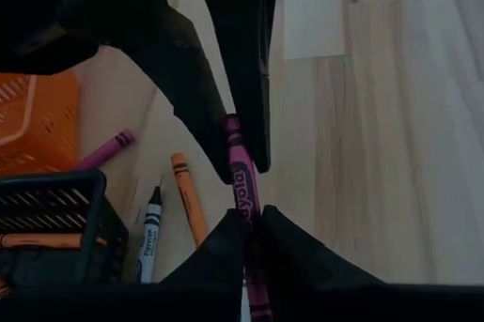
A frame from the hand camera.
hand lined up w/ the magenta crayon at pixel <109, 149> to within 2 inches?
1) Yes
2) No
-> 2
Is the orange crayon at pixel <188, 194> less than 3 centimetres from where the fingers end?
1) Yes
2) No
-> 2
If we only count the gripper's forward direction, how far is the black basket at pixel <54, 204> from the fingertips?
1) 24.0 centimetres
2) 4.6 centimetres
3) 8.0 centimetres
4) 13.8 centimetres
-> 2
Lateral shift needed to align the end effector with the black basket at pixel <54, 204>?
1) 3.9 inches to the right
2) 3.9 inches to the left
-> 2
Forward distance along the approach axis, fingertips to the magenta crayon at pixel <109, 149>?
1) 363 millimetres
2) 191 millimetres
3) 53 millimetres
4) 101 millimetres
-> 4
